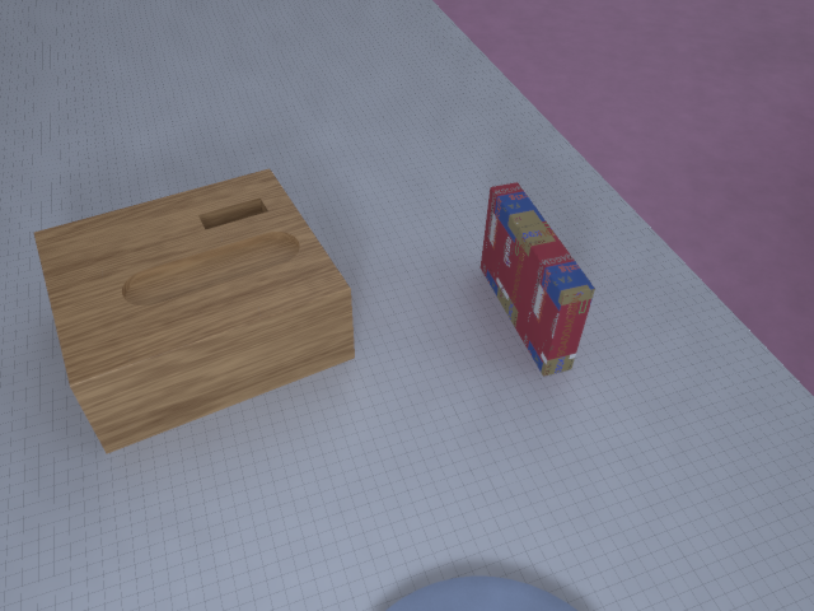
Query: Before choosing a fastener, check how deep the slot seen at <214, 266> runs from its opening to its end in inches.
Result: 0.3 in
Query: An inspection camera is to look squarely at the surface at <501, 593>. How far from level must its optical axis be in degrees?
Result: 70 degrees
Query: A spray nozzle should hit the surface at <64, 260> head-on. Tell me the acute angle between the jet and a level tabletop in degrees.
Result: 90 degrees
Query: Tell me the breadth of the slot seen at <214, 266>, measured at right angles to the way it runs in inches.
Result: 1.4 in
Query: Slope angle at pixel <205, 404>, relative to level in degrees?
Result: 90 degrees
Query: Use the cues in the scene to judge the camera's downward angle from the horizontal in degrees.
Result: 46 degrees
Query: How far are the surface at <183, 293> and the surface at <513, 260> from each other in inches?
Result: 9.3 in
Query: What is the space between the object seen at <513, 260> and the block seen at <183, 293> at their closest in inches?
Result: 5.0 in
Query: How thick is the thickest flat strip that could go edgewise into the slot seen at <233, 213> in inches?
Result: 0.7 in
